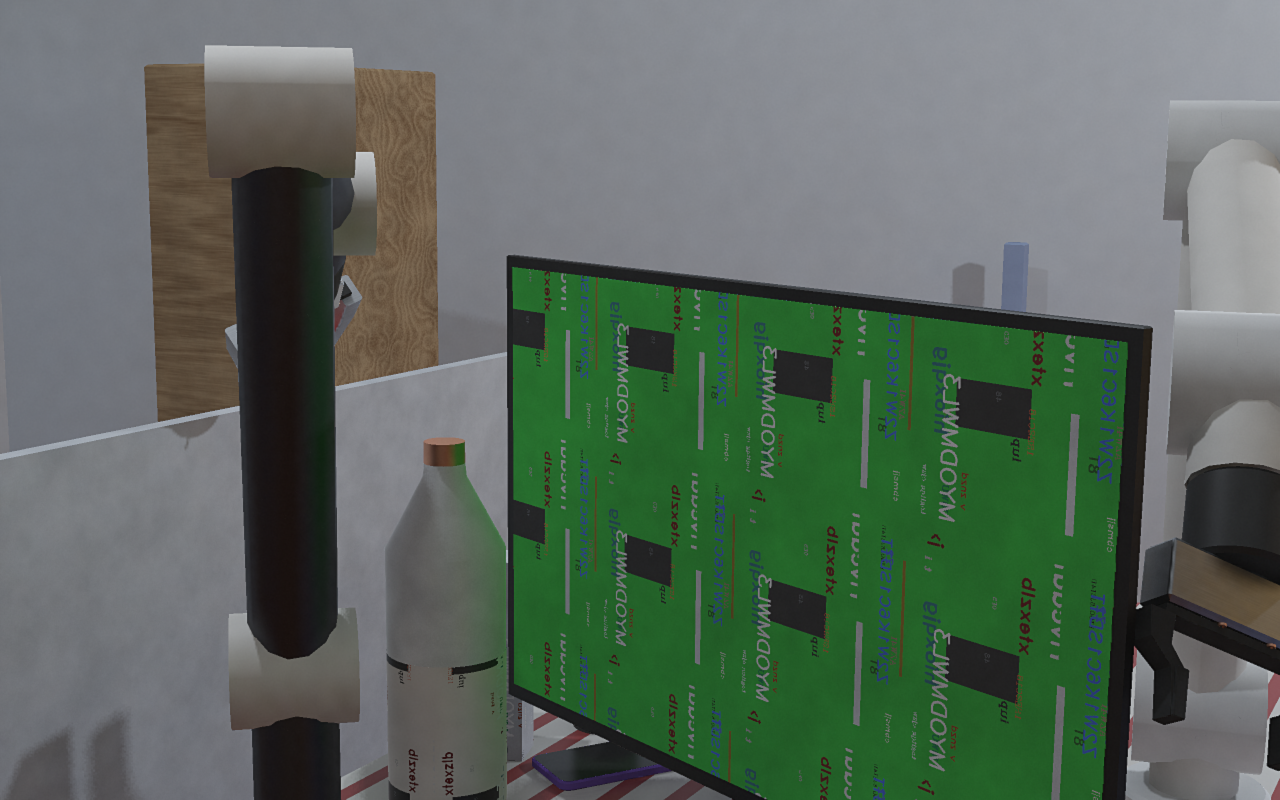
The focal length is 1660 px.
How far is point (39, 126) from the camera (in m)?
3.938
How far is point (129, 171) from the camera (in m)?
3.912
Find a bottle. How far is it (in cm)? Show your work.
Location: (446, 639)
Edge pixels: (386, 619), (505, 618)
Size in the image = √((505 - 386)² + (619 - 618)²) = 119 px
Real size ≈ 8.5 cm
Distance from the camera = focal length × real size / size in the image = 1660 × 8.5 / 119 = 118.6 cm
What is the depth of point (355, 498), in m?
1.769
